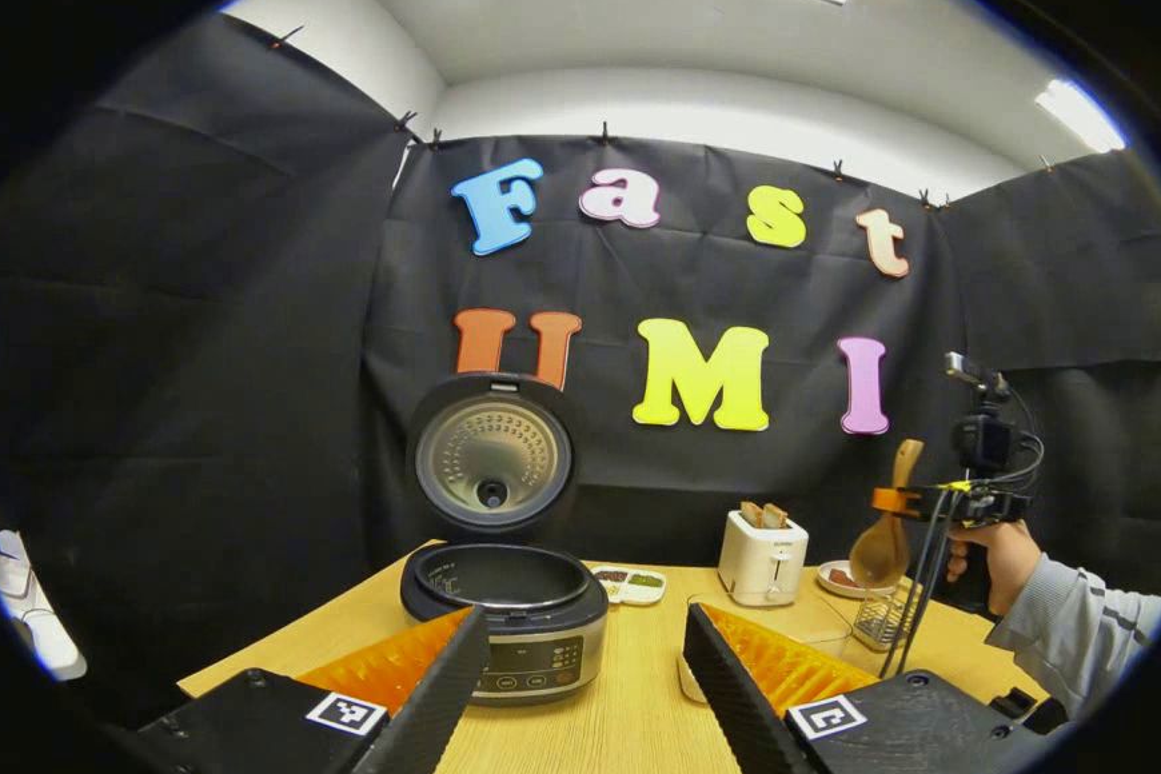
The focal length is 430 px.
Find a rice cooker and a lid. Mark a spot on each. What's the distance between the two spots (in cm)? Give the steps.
Rice cooker: pixel (507, 609), depth ≈ 36.8 cm
Lid: pixel (490, 454), depth ≈ 54.0 cm
Gap across the image ≈ 16.7 cm
Depth gap = 54.0 - 36.8 = 17.2 cm
Straight-line distance = √(gap across the image² + depth gap²) = √(16.7² + 17.2²) = 24.0 cm
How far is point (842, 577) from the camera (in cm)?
74.3
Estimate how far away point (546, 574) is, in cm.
50.2
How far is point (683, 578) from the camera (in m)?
0.805
